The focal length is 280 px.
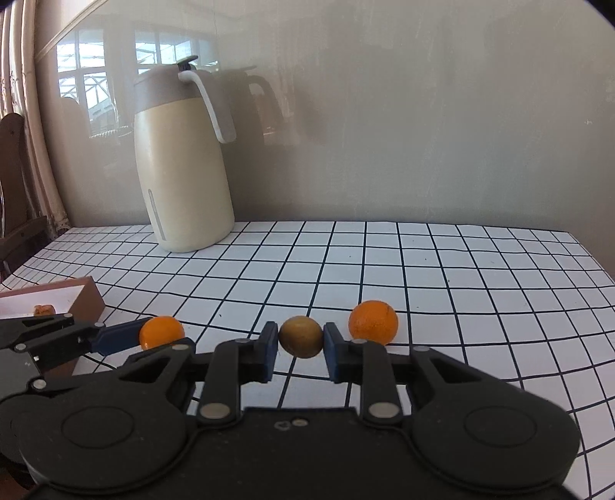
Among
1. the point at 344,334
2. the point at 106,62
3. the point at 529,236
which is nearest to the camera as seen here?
the point at 344,334

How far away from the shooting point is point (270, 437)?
4.9 cm

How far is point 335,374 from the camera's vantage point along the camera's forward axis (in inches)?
3.80

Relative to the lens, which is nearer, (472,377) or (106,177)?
(472,377)

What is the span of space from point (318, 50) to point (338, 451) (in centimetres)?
45.1

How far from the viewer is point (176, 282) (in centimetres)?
33.7

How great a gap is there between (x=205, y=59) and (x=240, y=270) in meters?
0.357

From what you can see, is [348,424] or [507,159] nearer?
[348,424]

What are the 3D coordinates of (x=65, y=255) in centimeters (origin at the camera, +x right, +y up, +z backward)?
(-49.8, 1.2, -45.8)

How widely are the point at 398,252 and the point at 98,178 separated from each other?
2.218 feet

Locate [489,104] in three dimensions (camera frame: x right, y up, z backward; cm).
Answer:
(28.1, 23.3, -31.1)

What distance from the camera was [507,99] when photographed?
0.971 ft

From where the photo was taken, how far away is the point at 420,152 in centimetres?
38.1

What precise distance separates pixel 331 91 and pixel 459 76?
0.644 ft

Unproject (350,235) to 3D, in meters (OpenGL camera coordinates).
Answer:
(0.070, 0.035, -0.394)

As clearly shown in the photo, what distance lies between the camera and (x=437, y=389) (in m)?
0.062

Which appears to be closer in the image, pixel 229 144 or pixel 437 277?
pixel 437 277

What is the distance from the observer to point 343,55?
33.3cm

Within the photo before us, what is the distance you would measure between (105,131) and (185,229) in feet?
1.238

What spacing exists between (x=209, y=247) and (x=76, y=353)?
0.939 ft

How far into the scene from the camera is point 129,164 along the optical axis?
511 mm

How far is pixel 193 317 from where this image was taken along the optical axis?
0.916 ft

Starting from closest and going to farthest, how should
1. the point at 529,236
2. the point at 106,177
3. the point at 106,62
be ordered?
the point at 529,236
the point at 106,62
the point at 106,177
